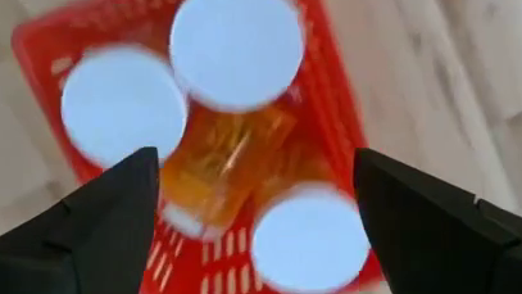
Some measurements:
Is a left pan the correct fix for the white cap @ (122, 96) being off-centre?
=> yes
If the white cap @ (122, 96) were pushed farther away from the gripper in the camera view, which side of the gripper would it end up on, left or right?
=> left
